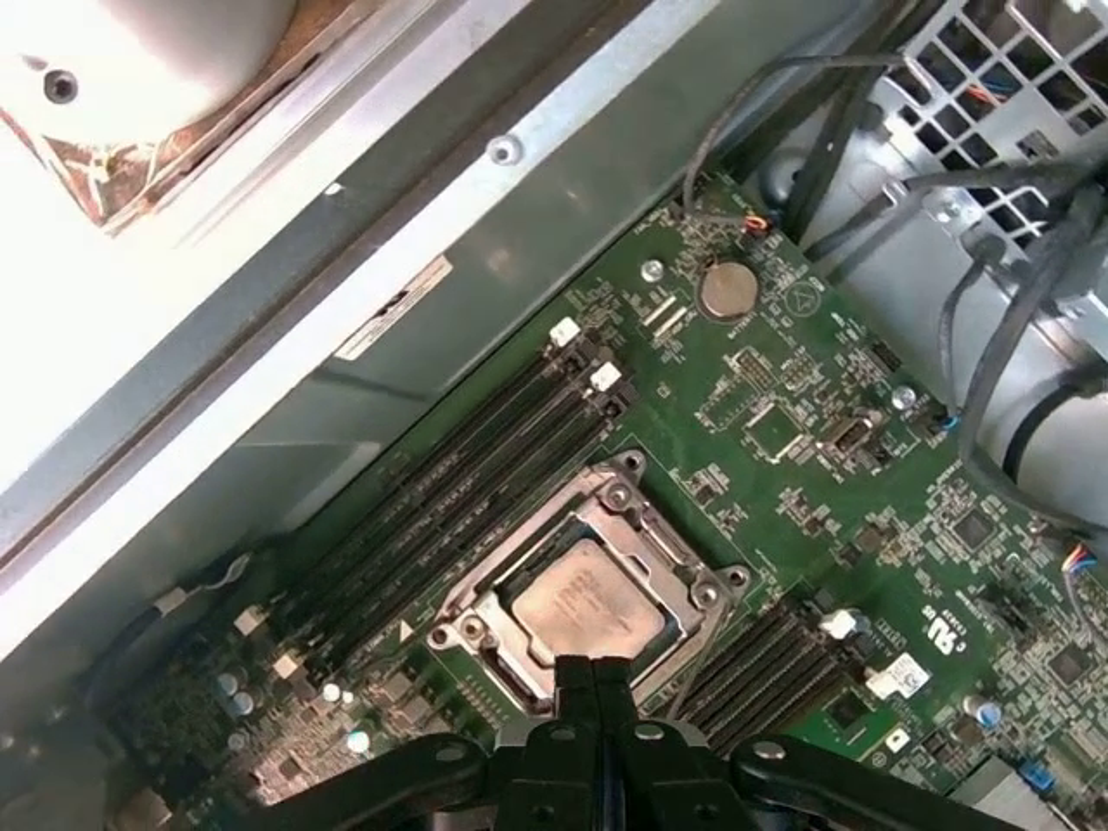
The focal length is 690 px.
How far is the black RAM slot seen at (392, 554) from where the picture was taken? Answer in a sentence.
From the viewpoint of this photo, the black RAM slot seen at (392, 554) is 25.0cm away.

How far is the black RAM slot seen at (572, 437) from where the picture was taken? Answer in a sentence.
The z-distance from the camera to the black RAM slot seen at (572, 437) is 24.5cm.

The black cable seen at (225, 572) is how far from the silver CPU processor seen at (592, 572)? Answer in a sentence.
Measured point to point, the silver CPU processor seen at (592, 572) and the black cable seen at (225, 572) are 12.3cm apart.

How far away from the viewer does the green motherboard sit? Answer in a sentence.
In this image, the depth of the green motherboard is roughly 24.5cm.

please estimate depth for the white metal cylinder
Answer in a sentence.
The white metal cylinder has a depth from the camera of 24.8cm.

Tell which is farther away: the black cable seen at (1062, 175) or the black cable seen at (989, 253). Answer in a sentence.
Out of the black cable seen at (1062, 175) and the black cable seen at (989, 253), the one further from the camera is the black cable seen at (989, 253).

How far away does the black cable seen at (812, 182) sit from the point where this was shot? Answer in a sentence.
Measured from the camera, the black cable seen at (812, 182) is 25.5cm away.

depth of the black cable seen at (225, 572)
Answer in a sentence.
The estimated depth of the black cable seen at (225, 572) from the camera is 22.7cm.

